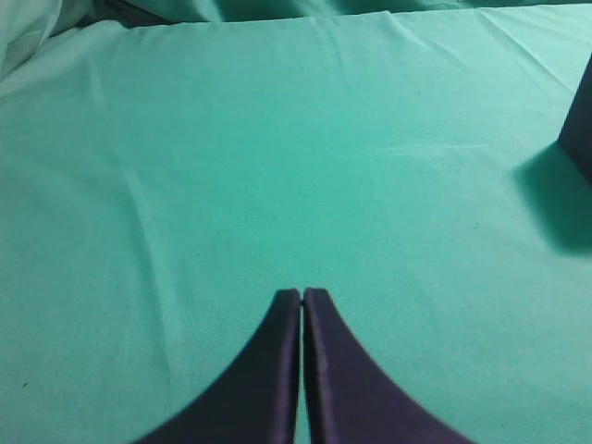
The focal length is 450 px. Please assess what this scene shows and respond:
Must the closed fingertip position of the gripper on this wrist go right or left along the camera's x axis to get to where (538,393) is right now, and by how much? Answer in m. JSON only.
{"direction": "right", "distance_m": 0.121}

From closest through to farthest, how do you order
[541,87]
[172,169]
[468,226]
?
[468,226] < [172,169] < [541,87]

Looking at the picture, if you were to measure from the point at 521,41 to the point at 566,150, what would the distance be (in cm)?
21.8

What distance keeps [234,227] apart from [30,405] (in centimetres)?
15.9

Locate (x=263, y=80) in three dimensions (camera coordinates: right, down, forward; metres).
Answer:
(-0.035, -0.136, 0.487)

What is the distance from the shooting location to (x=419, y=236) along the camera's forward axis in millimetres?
315

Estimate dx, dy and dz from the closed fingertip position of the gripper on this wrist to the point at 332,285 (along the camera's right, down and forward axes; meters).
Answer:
(0.021, 0.018, 0.167)

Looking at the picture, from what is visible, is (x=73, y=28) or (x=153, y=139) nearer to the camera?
(x=153, y=139)

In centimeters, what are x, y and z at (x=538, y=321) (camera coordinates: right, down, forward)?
(13.9, 6.6, 26.4)

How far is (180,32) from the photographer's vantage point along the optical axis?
57.7cm

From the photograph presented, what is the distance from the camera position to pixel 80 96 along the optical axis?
0.468 metres

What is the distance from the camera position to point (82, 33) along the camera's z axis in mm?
563

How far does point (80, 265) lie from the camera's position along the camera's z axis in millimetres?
313

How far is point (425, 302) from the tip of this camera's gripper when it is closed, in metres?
0.174

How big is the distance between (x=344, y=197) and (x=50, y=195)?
0.761ft

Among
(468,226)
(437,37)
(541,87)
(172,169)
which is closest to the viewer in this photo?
(468,226)

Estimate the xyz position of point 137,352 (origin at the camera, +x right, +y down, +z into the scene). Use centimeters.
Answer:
(-9.1, 8.4, 26.3)

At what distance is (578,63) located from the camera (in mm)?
493

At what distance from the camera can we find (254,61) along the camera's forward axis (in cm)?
51.5

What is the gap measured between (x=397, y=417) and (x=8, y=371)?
0.269 meters

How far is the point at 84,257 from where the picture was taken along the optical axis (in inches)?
12.50

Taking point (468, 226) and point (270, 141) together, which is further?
point (270, 141)

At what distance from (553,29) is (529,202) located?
0.334 m

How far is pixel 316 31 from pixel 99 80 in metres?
0.260

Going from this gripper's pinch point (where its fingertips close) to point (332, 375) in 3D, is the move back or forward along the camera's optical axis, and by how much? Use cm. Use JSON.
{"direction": "back", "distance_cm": 4.3}

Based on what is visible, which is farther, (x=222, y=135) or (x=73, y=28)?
(x=73, y=28)

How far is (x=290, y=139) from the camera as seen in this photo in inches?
16.02
